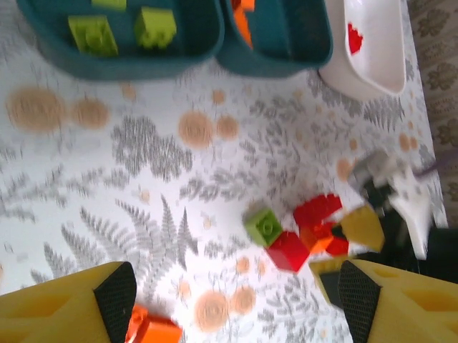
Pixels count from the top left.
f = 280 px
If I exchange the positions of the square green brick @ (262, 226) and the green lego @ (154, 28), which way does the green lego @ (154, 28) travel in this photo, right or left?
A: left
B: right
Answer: B: right
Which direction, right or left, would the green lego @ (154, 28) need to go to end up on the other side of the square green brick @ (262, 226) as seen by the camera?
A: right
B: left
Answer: A: right
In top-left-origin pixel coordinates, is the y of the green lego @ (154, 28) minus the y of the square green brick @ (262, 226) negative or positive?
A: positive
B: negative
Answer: B: negative
